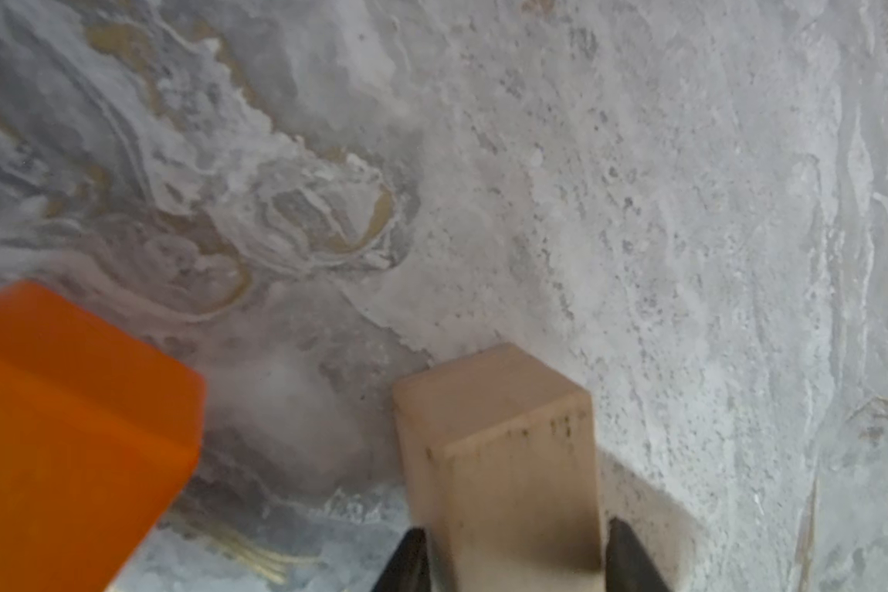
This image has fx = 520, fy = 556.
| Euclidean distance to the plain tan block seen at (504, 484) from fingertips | 2 centimetres |
